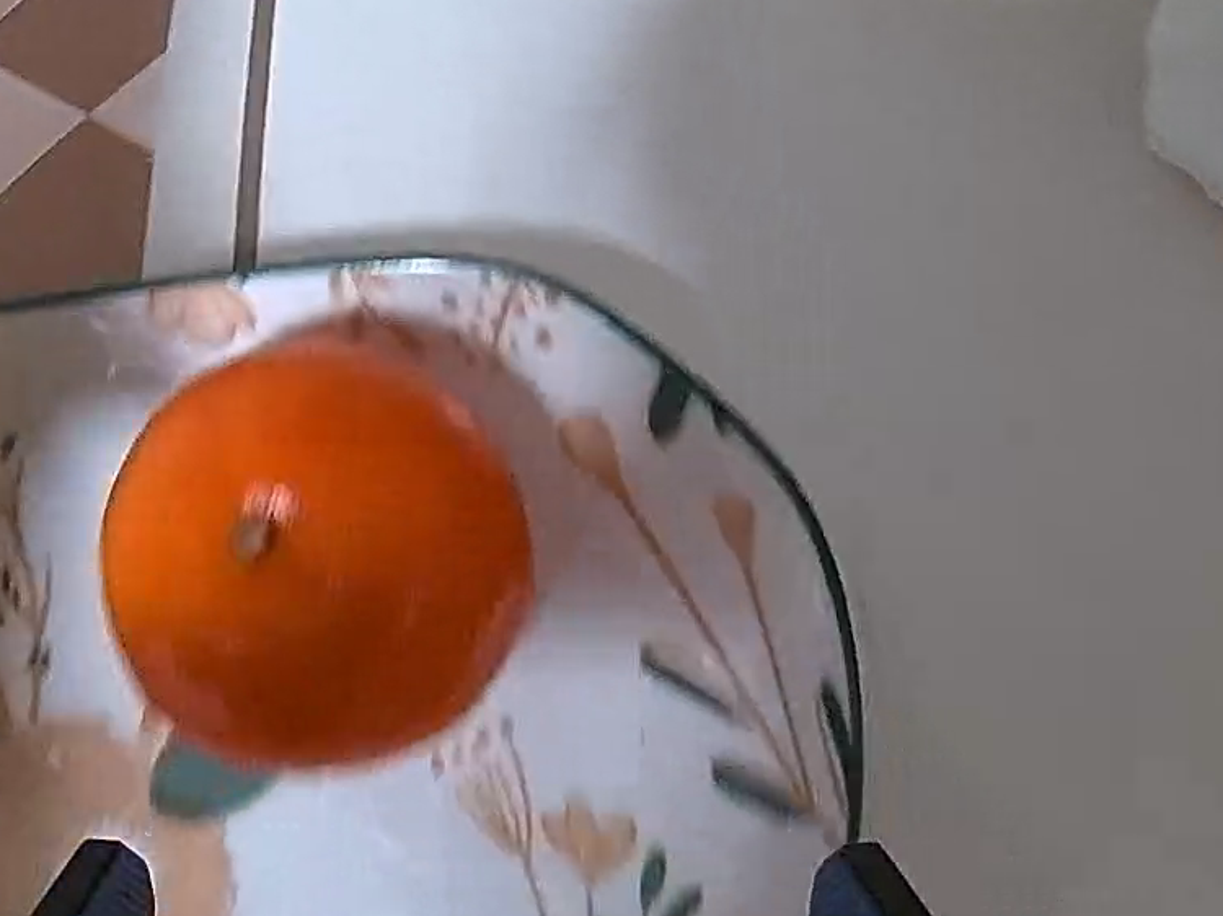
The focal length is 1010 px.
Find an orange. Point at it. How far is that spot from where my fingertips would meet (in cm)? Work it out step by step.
Where the fingertips would meet: at (486, 863), depth: about 12.9 cm
Orange: at (317, 535), depth: about 12.0 cm
Forward = object depth - fingertip depth = 12.0 - 12.9 = -0.9 cm
Right of the fingertips: about -2.1 cm
Down from the fingertips: about -4.3 cm
Total distance = sqrt(forward^2 + right^2 + down^2) = sqrt((-0.9)^2 + (-2.1)^2 + (-4.3)^2) = 4.9 cm
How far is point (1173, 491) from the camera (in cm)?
15.5
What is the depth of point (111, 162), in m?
0.187
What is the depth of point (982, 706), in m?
0.159
